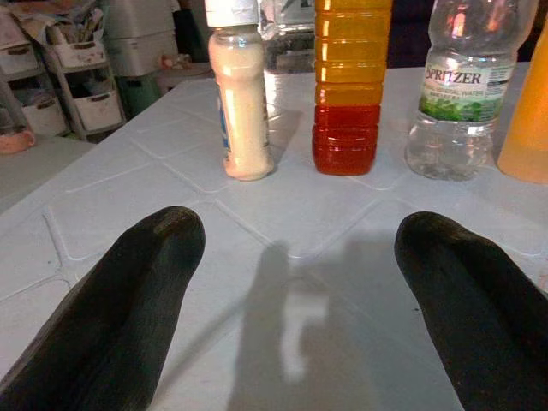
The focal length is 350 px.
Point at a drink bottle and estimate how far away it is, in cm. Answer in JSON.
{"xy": [352, 85], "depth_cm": 26.3}
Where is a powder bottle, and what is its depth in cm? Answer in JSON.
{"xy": [240, 93], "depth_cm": 26.1}
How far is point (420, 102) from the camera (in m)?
0.29
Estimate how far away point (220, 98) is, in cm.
27.1
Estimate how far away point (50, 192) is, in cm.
30.9
